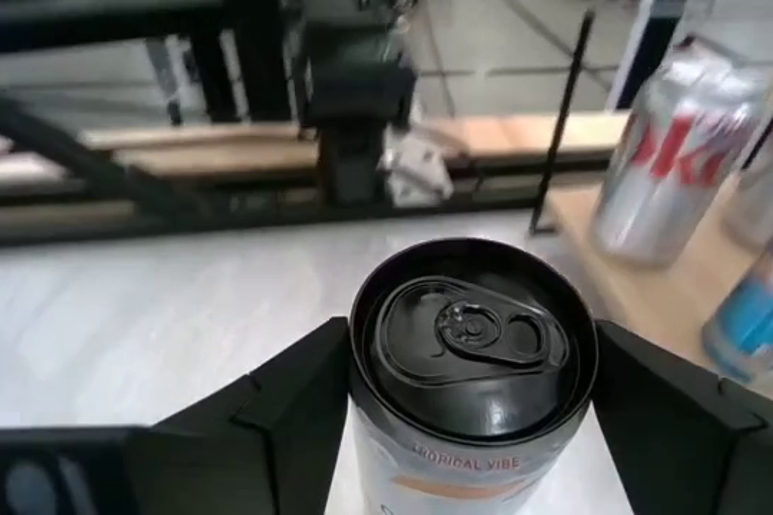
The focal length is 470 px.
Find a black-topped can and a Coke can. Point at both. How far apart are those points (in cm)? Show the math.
Black-topped can: at (473, 331), depth ≈ 11.2 cm
Coke can: at (693, 120), depth ≈ 24.5 cm
Difference in the image plane ≈ 15.8 cm
Depth difference = 24.5 - 11.2 = 13.3 cm
Straight-line distance = sqrt(difference in the image plane^2 + depth difference^2) = sqrt(15.8^2 + 13.3^2) = 20.7 cm
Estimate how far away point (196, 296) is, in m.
0.342
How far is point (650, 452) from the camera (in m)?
0.079
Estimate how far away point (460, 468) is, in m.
0.097
